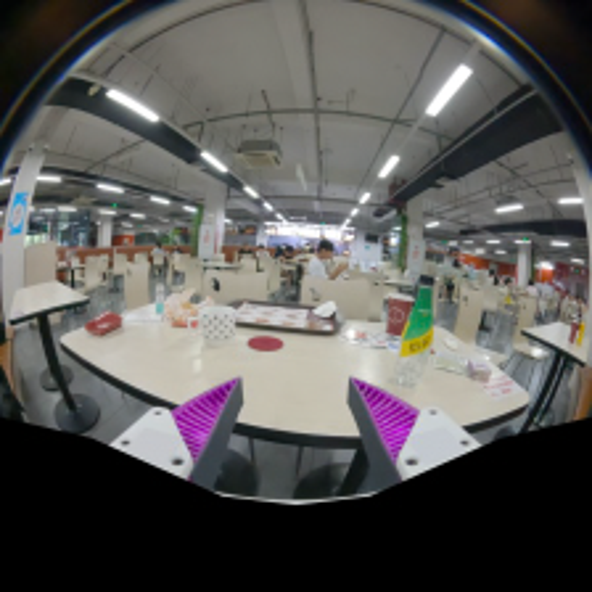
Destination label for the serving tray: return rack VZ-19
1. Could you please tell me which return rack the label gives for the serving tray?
The label gives return rack VZ-19 for the serving tray.
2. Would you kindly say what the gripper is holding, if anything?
The gripper is not holding anything; its jaws are open and empty.
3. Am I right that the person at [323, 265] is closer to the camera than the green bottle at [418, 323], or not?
Nope.
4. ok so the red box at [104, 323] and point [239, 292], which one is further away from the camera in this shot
Point [239, 292].
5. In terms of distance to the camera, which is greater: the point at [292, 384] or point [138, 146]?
Point [138, 146].
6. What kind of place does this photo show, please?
A large indoor cafeteria or food court
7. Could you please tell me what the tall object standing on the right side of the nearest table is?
It is a bottle with a green and yellow label.
